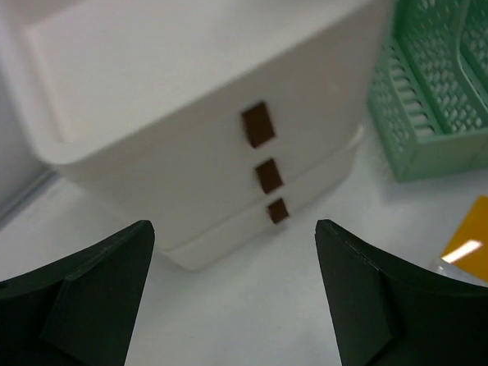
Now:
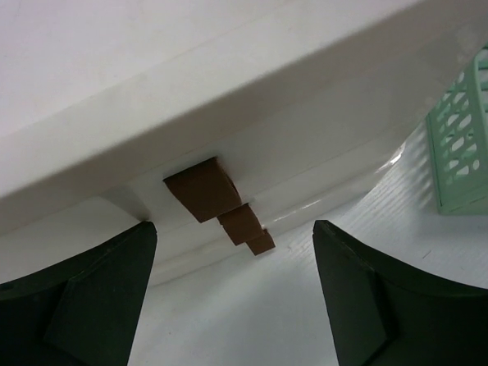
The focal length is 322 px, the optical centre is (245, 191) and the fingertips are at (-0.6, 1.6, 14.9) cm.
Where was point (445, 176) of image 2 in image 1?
[394, 151]
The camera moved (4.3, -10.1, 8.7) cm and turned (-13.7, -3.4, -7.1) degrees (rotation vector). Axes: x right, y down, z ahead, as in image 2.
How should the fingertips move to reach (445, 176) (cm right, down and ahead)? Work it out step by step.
Match in image 1: (394, 151)
Lens distortion: small
Corrected for the turn = (394, 151) rotated by (13.7, 3.4, 7.1) degrees = (436, 89)
Shift in y = 89 - 176 = -87 px
Pixels from centre = 89 - 191 = -102 px
Depth = (focal length · move down - pixels from centre · move ahead) / shift = (322 · (-10.1) - (-102) · 8.7) / (-87) = (-3252.2 - (-887.4)) / (-87) = -2364.8 / (-87) = 27.2 cm
Right of the camera ≈ 17.2 cm
Down from the camera ≈ -1.3 cm
From the fingertips = (right, down, depth) - fingertips = (17.2, -1.3, 27.2) - (-0.6, 1.6, 14.9) = (17.8, -2.9, 12.3) cm
Between the fingers? no
